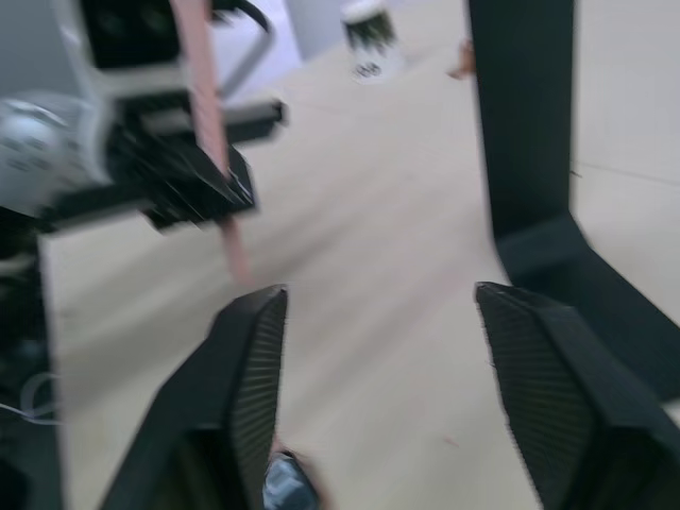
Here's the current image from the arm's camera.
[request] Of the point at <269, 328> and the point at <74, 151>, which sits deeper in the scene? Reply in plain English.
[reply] The point at <74, 151> is more distant.
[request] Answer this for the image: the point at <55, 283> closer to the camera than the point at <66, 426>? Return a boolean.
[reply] false
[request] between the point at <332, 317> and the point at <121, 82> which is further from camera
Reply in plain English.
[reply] That's the point at <332, 317>.
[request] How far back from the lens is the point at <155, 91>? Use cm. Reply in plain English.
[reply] Approximately 18.9 centimetres.
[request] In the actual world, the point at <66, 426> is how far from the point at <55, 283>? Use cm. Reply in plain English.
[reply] About 21.5 centimetres.
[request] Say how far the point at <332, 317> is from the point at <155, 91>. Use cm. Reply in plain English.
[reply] ~15.9 centimetres
